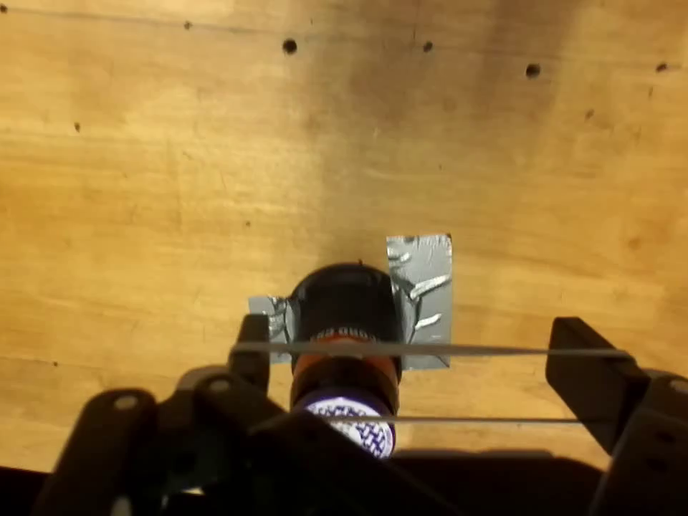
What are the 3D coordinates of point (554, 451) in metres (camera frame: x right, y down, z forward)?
(0.191, 0.176, 0.492)

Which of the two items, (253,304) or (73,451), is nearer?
(73,451)

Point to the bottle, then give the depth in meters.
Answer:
(345, 380), 0.313 meters

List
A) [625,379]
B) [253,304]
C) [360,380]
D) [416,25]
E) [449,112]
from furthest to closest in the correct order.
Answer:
[253,304] → [449,112] → [416,25] → [360,380] → [625,379]

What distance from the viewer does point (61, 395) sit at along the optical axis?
1.601 feet

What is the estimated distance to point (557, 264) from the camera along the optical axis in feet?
1.35

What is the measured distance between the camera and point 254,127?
1.225ft

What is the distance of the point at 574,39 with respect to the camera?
1.113 feet

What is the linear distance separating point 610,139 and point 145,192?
335 mm

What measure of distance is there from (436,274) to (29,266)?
1.115 ft

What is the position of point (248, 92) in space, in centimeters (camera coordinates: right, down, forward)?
(-6.7, -11.5, 36.3)

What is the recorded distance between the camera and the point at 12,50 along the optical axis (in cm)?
35.6

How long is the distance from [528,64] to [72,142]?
1.072ft

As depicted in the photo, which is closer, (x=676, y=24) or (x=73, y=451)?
(x=73, y=451)

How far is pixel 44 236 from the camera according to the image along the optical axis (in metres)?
0.42

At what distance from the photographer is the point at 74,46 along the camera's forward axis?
0.35m

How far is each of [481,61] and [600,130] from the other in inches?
3.70

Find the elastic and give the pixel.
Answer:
(481, 350)

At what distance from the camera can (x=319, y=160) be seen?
38.2 centimetres
